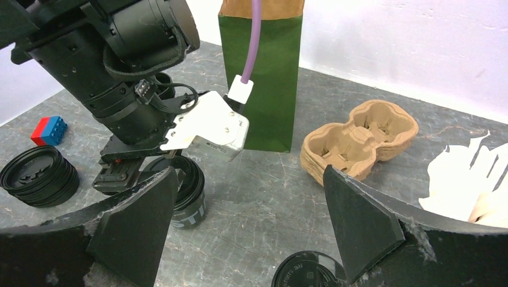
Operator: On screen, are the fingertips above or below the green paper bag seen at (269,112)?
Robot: Below.
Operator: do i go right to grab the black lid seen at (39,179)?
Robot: No.
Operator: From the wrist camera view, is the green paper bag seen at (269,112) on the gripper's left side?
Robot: No.
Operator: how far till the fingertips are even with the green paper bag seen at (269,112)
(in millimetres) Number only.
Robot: 241
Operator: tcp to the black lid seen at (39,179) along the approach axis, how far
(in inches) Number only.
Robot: 5.3
